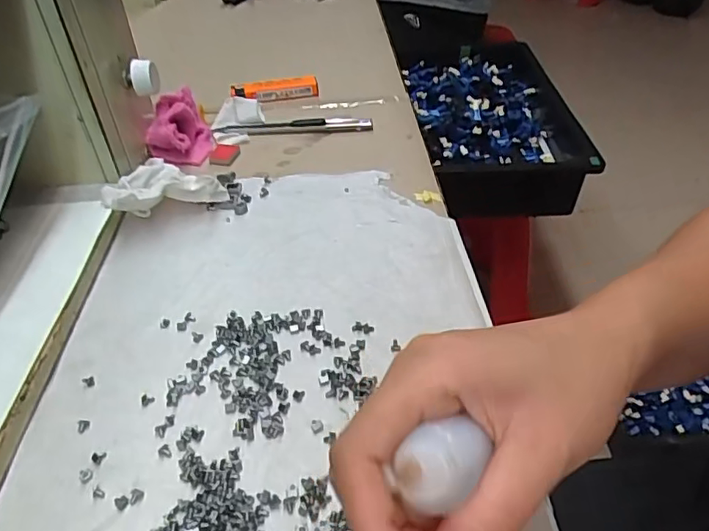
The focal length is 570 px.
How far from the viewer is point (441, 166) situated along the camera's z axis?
0.73 m

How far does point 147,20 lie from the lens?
78.2 cm

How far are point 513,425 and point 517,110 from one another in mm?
816

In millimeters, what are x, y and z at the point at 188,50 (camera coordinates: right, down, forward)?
(-233, -304, 797)

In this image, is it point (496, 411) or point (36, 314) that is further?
point (36, 314)

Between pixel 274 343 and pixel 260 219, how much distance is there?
113mm

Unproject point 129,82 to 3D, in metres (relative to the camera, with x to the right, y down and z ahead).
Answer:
(-0.161, -0.131, 0.406)

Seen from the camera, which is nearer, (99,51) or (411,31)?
(99,51)

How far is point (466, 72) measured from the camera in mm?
900

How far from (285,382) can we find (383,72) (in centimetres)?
55.8

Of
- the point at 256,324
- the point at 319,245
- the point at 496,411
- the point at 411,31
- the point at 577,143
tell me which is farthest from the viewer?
the point at 411,31

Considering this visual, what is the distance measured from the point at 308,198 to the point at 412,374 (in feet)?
0.80

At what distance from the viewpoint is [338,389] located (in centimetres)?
27.1

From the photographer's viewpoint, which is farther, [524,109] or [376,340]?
[524,109]

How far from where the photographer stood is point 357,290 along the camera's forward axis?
32.4 cm

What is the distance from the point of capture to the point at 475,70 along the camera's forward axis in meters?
0.90

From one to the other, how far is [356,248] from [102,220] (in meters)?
0.16

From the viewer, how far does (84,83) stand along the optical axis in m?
0.35

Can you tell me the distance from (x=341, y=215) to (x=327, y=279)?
0.06 metres

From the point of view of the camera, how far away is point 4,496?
238mm

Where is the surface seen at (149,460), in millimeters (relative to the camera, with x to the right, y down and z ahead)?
(-90, 86, 248)

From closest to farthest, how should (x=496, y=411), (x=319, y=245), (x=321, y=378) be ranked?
(x=496, y=411) < (x=321, y=378) < (x=319, y=245)

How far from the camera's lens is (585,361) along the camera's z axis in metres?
0.18
